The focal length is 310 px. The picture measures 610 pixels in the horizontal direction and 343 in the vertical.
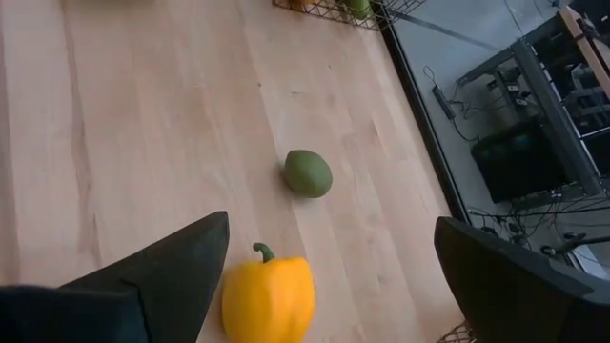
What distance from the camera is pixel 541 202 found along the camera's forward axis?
7.392ft

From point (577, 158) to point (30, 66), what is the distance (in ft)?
8.856

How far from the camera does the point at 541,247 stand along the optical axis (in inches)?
95.36

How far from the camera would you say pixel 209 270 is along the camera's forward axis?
0.090 metres

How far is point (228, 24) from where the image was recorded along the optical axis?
0.397 metres

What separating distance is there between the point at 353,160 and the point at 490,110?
288.4 centimetres

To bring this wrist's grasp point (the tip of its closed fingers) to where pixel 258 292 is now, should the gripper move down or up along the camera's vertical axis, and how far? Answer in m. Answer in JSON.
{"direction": "down", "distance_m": 0.072}

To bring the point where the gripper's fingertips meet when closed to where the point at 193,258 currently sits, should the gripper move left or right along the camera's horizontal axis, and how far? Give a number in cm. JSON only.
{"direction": "left", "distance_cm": 4.0}

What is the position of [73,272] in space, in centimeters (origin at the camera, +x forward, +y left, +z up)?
(23.1, 17.7, -7.4)

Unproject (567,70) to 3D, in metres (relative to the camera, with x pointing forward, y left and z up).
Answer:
(2.729, -2.311, 0.912)

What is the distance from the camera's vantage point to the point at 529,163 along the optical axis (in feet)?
7.088

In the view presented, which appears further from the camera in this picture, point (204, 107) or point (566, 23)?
point (566, 23)

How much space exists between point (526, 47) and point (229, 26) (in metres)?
2.786

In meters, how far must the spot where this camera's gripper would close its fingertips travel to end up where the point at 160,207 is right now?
0.223

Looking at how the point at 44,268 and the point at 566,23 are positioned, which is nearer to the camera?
the point at 44,268

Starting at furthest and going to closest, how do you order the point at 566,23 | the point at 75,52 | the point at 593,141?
1. the point at 593,141
2. the point at 566,23
3. the point at 75,52

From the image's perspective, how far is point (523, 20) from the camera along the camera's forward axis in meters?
3.745

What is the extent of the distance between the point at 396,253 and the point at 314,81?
26.8 cm

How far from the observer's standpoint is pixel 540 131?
2.102 metres

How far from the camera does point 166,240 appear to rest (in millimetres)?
81

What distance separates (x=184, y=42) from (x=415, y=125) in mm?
391

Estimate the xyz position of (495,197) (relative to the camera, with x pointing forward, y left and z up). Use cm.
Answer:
(233.6, -142.2, -18.4)

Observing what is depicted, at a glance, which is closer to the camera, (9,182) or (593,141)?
(9,182)

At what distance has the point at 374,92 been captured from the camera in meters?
0.517

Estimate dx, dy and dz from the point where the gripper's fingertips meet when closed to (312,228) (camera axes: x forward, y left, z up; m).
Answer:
(0.251, 0.006, -0.045)

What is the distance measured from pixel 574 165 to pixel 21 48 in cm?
267.9

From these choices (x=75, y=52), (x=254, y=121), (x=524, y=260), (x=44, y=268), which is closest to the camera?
(x=524, y=260)
